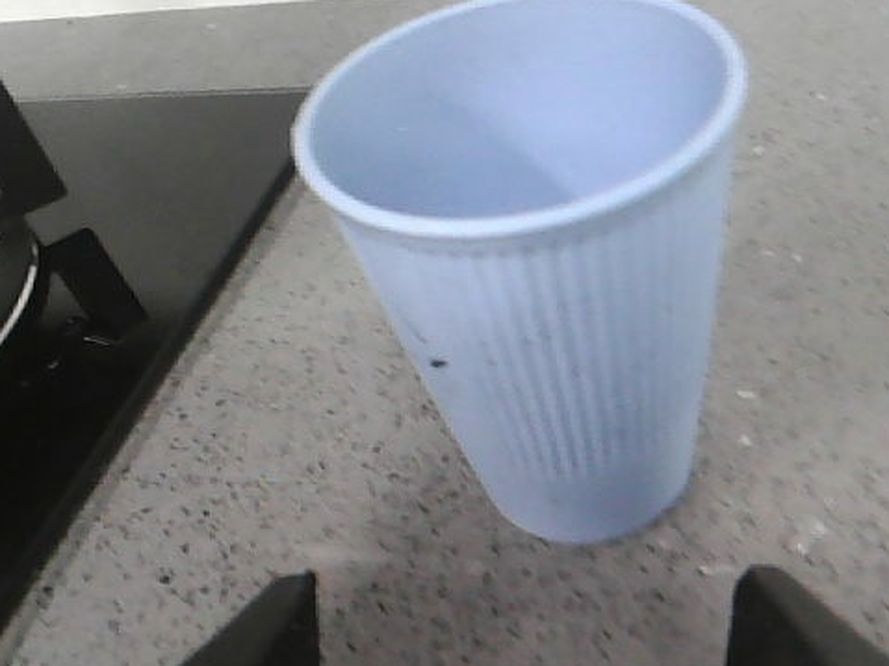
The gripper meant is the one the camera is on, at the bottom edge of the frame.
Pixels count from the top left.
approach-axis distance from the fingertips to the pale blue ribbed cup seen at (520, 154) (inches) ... 4.8
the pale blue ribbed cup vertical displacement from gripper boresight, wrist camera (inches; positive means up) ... 1.9
